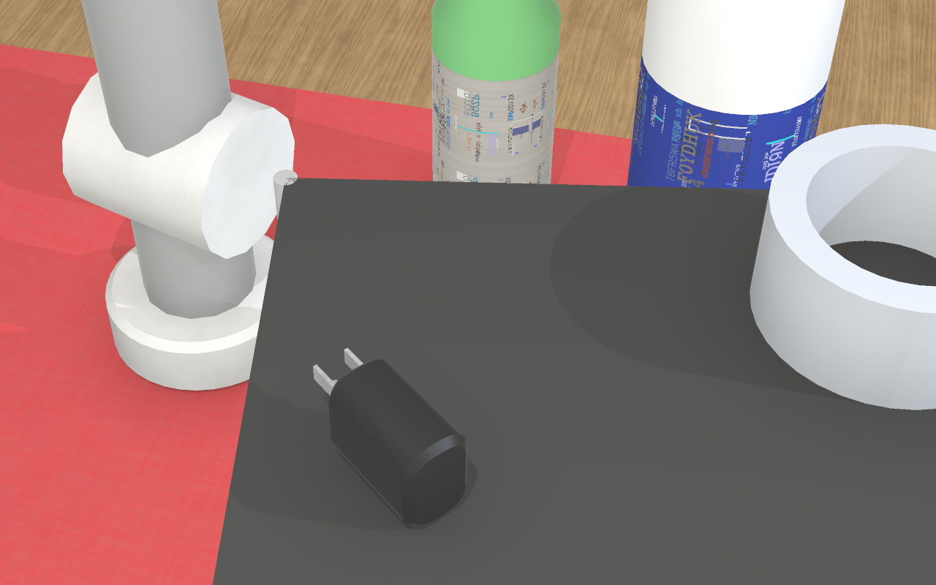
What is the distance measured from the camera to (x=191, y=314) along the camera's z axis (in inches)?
28.86

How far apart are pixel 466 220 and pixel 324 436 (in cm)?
12.4

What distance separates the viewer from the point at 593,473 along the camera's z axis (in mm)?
498

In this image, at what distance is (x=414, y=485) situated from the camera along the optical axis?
460 mm

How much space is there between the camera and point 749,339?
0.54 metres

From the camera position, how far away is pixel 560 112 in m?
2.15

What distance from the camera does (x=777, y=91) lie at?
65.6 centimetres

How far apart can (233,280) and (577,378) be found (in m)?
0.26

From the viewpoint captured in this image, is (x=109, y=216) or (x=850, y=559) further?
(x=109, y=216)

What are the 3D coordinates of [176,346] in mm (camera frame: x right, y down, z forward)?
(-144, 26, 724)

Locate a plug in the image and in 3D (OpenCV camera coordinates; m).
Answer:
(395, 439), at (-0.023, 0.046, 0.461)

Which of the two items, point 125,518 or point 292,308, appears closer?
point 292,308

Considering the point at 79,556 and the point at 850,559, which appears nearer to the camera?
the point at 850,559

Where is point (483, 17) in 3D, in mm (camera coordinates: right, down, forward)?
(8, -137, 731)

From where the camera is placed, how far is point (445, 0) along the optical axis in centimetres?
74.5

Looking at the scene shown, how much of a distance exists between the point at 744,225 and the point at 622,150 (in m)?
0.31

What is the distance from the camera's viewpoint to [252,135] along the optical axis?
67.3 cm

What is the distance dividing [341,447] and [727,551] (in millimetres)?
131
